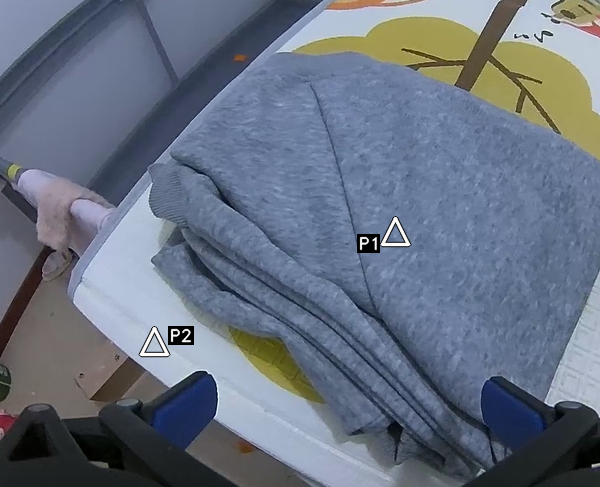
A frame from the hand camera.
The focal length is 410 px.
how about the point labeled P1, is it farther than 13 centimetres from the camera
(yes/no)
yes
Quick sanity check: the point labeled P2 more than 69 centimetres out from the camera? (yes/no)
no
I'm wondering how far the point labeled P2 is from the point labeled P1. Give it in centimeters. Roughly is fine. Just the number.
18
